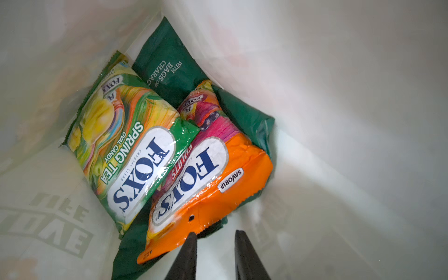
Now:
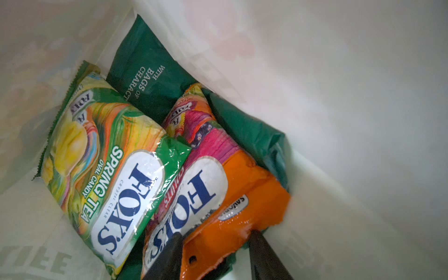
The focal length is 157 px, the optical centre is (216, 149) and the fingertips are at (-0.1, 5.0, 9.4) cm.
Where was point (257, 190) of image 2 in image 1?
[250, 163]
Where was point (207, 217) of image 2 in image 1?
[210, 183]
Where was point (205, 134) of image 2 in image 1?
[213, 120]
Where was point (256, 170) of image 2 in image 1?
[251, 148]
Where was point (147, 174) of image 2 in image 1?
[161, 146]
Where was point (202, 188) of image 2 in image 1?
[208, 160]
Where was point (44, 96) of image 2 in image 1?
[82, 77]
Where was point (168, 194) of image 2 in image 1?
[175, 167]
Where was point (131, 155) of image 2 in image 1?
[150, 130]
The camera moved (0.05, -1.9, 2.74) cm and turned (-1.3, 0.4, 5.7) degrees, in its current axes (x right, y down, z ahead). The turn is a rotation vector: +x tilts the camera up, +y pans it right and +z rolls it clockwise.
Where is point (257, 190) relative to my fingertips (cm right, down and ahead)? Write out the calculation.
Match in image 1: (250, 163)
Lens distortion: small
Corrected for the turn = (250, 163) rotated by (1.3, -0.4, -5.7) degrees = (250, 156)
Disparity in y = 156 − 190 = -34 px
Pixels from centre = 156 − 149 = 7 px
Depth = (focal length × move down − pixels from centre × move ahead) / disparity = (157 × (-1.9) − 7 × 2.74) / (-34) = (-298.3 − 19.18) / (-34) = -317.48 / (-34) = 9.3 cm
Right of the camera ≈ 2.4 cm
Down from the camera ≈ 2.2 cm
Offset = (right, down, depth) − fingertips = (2.4, 2.2, 9.3) − (-0.1, 5.0, 9.4) = (2.5, -2.8, -0.1) cm
Would closing now pinch that exact spot? no
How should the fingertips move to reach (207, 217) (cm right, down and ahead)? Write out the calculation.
Match in image 1: (210, 183)
Lens distortion: small
Corrected for the turn = (210, 183) rotated by (1.3, -0.4, -5.7) degrees = (212, 180)
Disparity in y = 180 − 217 = -37 px
Pixels from centre = 180 − 149 = 31 px
Depth = (focal length × move down − pixels from centre × move ahead) / disparity = (157 × (-1.9) − 31 × 2.74) / (-37) = (-298.3 − 84.94) / (-37) = -383.24 / (-37) = 10.4 cm
Right of the camera ≈ -0.6 cm
Down from the camera ≈ 4.2 cm
Offset = (right, down, depth) − fingertips = (-0.6, 4.2, 10.4) − (-0.1, 5.0, 9.4) = (-0.5, -0.8, 1.0) cm
Would closing now pinch that exact spot? maybe
